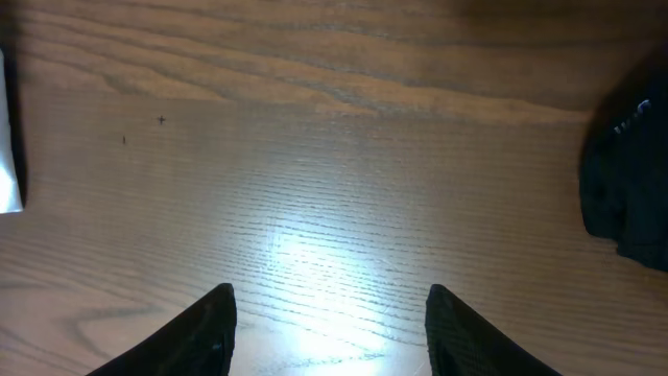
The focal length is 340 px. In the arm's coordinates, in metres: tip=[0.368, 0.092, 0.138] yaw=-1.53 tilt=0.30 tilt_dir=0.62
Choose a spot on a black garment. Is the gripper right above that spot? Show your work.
Black garment: pixel (624, 157)
Where the gripper would land: (367, 199)
Offset right in the picture ≈ 0.134 m
Offset up in the picture ≈ 0.036 m
Picture right, in the arm's axes = (cos(yaw), sin(yaw)) = (cos(-1.53), sin(-1.53)) = (0.041, -0.999)
Picture up, in the arm's axes = (-sin(yaw), cos(yaw)) = (0.999, 0.041)
Move = offset right × picture right + offset up × picture up = 0.134 × (0.041, -0.999) + 0.036 × (0.999, 0.041) = (0.041, -0.132) m
Goal = tip + move = (0.368, 0.092) + (0.041, -0.132) = (0.409, -0.040) m
Distance to move = √(0.041² + (-0.132)²) = 0.138 m
Lined up (within 0.02 m)? 0.138 ≥ 0.02, so no
